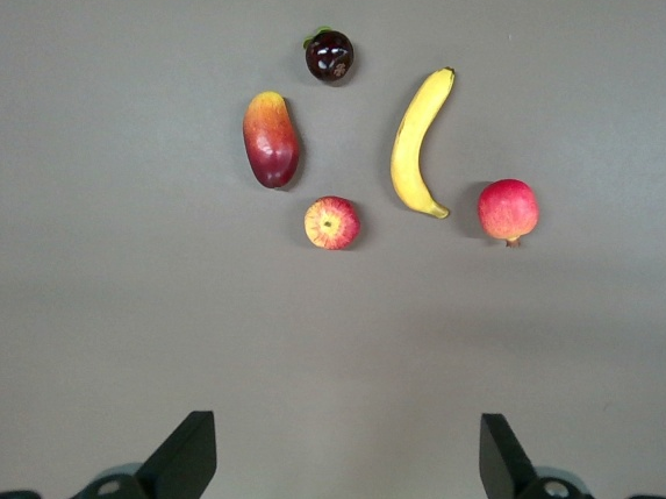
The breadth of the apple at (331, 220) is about 7.0 cm.
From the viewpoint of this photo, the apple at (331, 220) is 57.4 cm away.
